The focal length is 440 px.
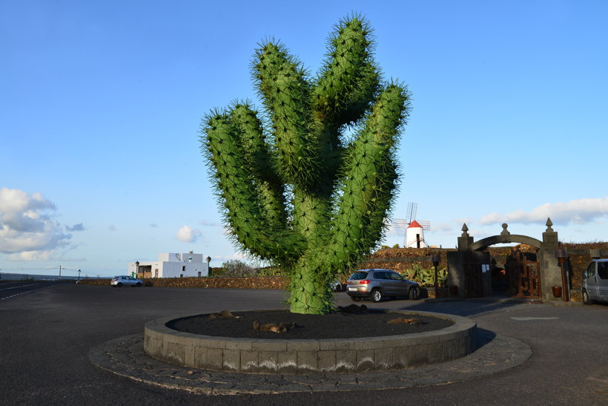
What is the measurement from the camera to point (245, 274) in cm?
4581

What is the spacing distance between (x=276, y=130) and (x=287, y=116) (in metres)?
0.36

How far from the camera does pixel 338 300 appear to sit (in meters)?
21.9

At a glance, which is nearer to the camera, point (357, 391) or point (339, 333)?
point (357, 391)

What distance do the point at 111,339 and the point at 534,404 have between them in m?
7.95

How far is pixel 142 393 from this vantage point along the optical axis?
5.35 meters

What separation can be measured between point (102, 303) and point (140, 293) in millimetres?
11118

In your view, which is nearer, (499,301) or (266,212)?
(266,212)

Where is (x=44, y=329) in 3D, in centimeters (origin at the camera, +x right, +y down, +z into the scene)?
(-643, 313, 1104)

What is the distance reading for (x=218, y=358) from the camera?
641cm

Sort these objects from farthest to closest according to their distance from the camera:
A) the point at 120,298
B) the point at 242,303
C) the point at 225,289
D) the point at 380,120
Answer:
1. the point at 225,289
2. the point at 120,298
3. the point at 242,303
4. the point at 380,120

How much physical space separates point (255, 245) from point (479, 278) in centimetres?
1832

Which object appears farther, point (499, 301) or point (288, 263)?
point (499, 301)

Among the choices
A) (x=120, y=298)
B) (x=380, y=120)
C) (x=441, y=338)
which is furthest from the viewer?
(x=120, y=298)

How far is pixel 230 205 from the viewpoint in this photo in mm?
7727

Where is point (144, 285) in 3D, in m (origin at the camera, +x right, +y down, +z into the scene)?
(-18.41, 9.48, 51.25)

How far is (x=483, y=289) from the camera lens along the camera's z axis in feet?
75.7

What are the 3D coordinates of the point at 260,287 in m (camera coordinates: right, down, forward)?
(-3.78, 7.36, 38.75)

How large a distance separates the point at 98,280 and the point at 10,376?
208 feet

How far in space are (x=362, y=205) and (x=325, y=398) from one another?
3.35m

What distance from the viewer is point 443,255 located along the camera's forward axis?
28844 mm

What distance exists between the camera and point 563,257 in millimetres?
19000

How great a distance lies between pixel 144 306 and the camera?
1855 cm
